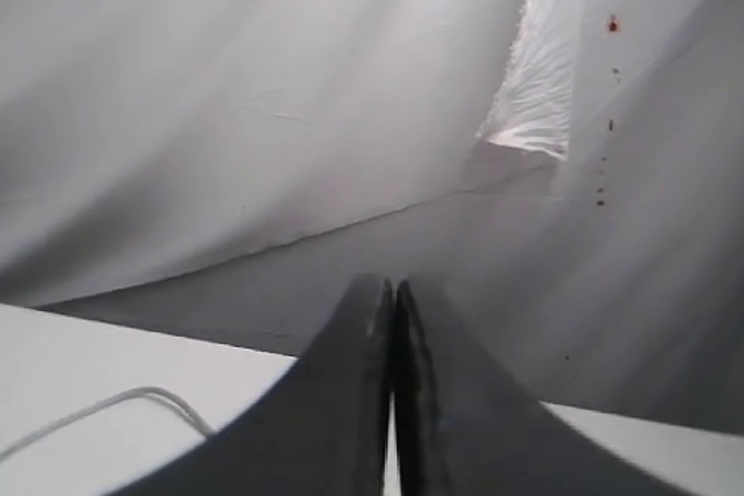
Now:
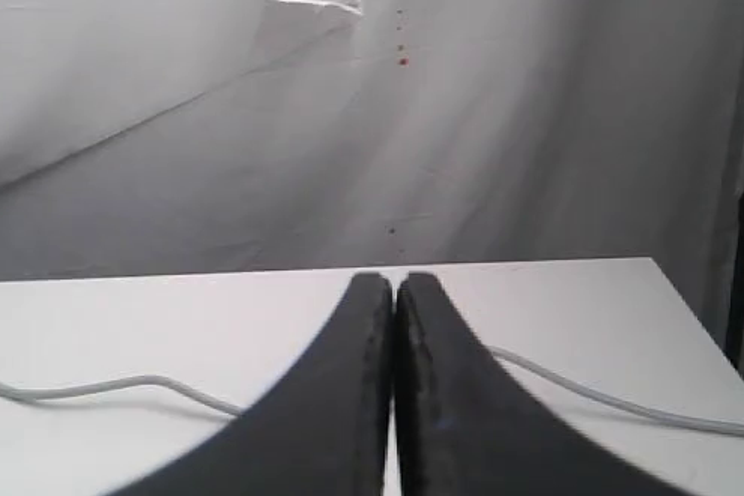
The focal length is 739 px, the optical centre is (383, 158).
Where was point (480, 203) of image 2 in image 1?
[659, 351]
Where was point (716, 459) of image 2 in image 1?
out of view
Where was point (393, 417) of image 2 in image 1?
on the gripper
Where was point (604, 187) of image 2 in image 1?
out of view
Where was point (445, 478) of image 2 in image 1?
on the gripper
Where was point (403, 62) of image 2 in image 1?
[600, 203]
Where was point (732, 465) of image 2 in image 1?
out of view
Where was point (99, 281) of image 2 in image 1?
hidden
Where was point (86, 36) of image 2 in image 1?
[331, 147]
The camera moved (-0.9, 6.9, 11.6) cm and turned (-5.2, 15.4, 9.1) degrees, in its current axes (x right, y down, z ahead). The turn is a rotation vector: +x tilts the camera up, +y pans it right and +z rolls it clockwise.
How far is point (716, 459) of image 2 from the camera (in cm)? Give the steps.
Same point in image 1: out of view, so can't triangulate
Estimated depth ≈ 52.6 cm
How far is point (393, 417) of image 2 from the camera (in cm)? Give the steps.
Same point in image 1: it moves with the camera, so can't triangulate
Estimated depth ≈ 11.4 cm
